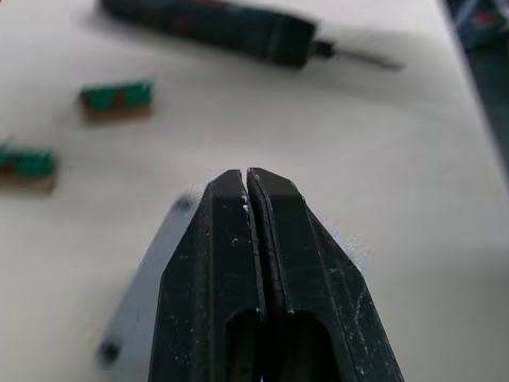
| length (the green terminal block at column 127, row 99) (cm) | 4.4 |
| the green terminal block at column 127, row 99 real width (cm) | 2.1 |
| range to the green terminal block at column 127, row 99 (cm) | 26.7 |
